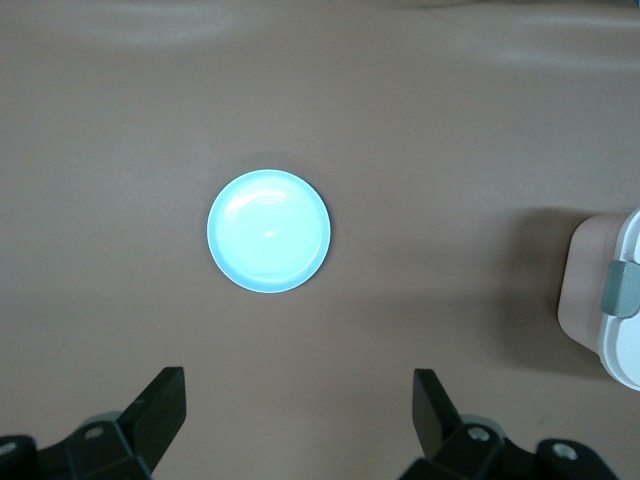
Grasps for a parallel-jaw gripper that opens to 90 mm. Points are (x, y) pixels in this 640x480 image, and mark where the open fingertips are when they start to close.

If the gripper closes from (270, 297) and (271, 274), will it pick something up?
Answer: Yes

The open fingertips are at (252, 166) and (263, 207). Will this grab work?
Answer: Yes

